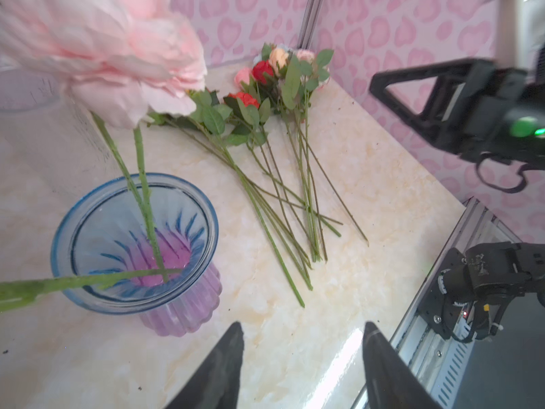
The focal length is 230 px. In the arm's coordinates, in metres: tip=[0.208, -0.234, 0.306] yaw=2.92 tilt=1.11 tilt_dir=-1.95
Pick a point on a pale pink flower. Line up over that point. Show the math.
Pale pink flower: pixel (122, 50)
Spot straight below the gripper: (239, 367)
Offset right in the image: about -0.083 m
Offset up in the image: about 0.085 m
Image right, in the arm's axes = (cos(yaw), sin(yaw)) = (cos(2.92), sin(2.92)) = (-0.976, 0.220)
Image up, in the arm's axes = (-sin(yaw), cos(yaw)) = (-0.220, -0.976)
Move = offset right * image right + offset up * image up = -0.083 * (-0.976, 0.220) + 0.085 * (-0.220, -0.976) = (0.062, -0.101) m
Goal = tip + move = (0.208, -0.234) + (0.062, -0.101) = (0.270, -0.335) m
Distance to move = sqrt(0.062^2 + (-0.101)^2) = 0.119 m
Lined up to begin with (within 0.02 m)? 0.119 >= 0.02, so no
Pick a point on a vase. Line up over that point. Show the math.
Vase: pixel (99, 240)
Spot straight below the gripper: (239, 367)
Offset right in the image: about -0.128 m
Offset up in the image: about 0.069 m
Image right, in the arm's axes = (cos(yaw), sin(yaw)) = (cos(2.92), sin(2.92)) = (-0.976, 0.220)
Image up, in the arm's axes = (-sin(yaw), cos(yaw)) = (-0.220, -0.976)
Move = offset right * image right + offset up * image up = -0.128 * (-0.976, 0.220) + 0.069 * (-0.220, -0.976) = (0.110, -0.096) m
Goal = tip + move = (0.208, -0.234) + (0.110, -0.096) = (0.318, -0.330) m
Distance to move = sqrt(0.110^2 + (-0.096)^2) = 0.146 m
Lined up to begin with (within 0.02 m)? 0.146 >= 0.02, so no
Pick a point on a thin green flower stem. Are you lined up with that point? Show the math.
Thin green flower stem: pixel (149, 222)
Spot straight below the gripper: (239, 367)
Offset right in the image: about -0.102 m
Offset up in the image: about 0.090 m
Image right, in the arm's axes = (cos(yaw), sin(yaw)) = (cos(2.92), sin(2.92)) = (-0.976, 0.220)
Image up, in the arm's axes = (-sin(yaw), cos(yaw)) = (-0.220, -0.976)
Move = offset right * image right + offset up * image up = -0.102 * (-0.976, 0.220) + 0.090 * (-0.220, -0.976) = (0.080, -0.110) m
Goal = tip + move = (0.208, -0.234) + (0.080, -0.110) = (0.288, -0.344) m
Distance to move = sqrt(0.080^2 + (-0.110)^2) = 0.136 m
Lined up (within 0.02 m)? 0.136 >= 0.02, so no
